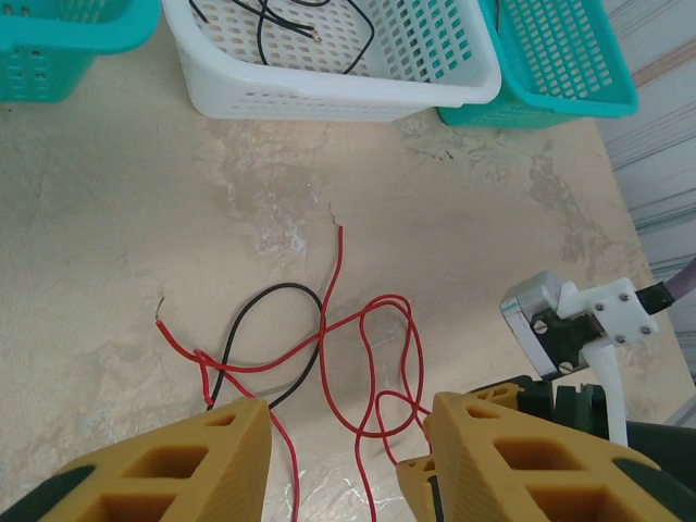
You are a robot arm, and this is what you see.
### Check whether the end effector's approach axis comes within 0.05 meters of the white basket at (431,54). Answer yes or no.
No.

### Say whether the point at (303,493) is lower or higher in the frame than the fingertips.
The point at (303,493) is lower in the frame.

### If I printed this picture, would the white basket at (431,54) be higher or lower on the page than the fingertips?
In the picture, the white basket at (431,54) appears higher than the fingertips.

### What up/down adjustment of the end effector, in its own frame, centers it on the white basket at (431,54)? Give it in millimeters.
Shift 70 millimeters up.

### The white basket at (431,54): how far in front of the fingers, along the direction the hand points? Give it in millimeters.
358 millimeters in the pointing direction.

